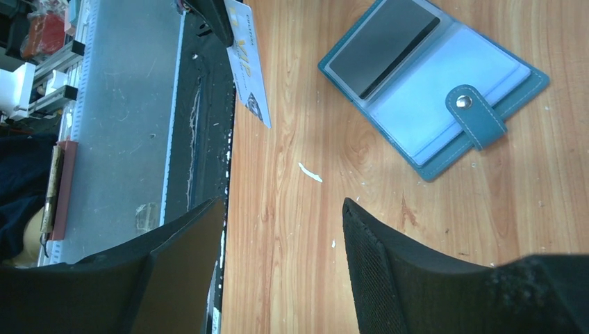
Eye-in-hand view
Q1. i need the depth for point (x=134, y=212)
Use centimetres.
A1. That's 46.0 cm.

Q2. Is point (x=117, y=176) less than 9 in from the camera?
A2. no

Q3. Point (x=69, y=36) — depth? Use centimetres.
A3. Maybe 281.4 cm.

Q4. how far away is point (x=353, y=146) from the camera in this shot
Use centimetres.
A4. Maybe 27.4 cm.

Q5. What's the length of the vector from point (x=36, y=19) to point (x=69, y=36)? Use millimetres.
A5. Approximately 453 mm.

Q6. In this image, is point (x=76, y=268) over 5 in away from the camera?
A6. no

